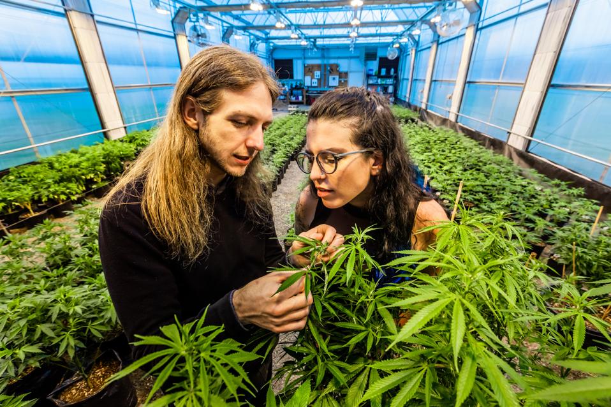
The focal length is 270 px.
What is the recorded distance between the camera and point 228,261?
1045 mm

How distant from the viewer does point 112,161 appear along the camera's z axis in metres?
5.01

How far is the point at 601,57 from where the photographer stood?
12.5 feet

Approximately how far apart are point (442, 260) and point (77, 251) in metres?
2.26

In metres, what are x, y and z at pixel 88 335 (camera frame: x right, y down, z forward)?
(-1.23, 0.75, 1.53)

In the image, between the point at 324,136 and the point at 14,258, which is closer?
the point at 324,136

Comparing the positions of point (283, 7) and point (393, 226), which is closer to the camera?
point (393, 226)

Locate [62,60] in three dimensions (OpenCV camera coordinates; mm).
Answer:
(-5128, -3018, 5648)

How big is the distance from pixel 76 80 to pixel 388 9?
1388 centimetres

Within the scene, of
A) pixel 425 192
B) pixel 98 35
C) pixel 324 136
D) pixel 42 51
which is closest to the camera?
pixel 324 136

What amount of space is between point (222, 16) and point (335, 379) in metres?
16.0

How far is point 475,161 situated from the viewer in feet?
13.6

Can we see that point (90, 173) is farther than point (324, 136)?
Yes

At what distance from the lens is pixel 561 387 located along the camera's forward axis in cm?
30

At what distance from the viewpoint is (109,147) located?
17.0 ft

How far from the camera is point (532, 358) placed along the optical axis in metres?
0.63

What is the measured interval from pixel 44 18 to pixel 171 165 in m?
7.28

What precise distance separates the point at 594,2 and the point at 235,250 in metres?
6.24

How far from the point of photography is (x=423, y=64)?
13617 millimetres

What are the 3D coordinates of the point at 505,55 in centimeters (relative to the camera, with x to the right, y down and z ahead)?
(469, -347, 629)

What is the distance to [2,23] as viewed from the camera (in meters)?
4.53

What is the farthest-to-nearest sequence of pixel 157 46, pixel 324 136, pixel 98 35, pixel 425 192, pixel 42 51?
1. pixel 157 46
2. pixel 98 35
3. pixel 42 51
4. pixel 425 192
5. pixel 324 136

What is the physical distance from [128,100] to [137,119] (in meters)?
0.57
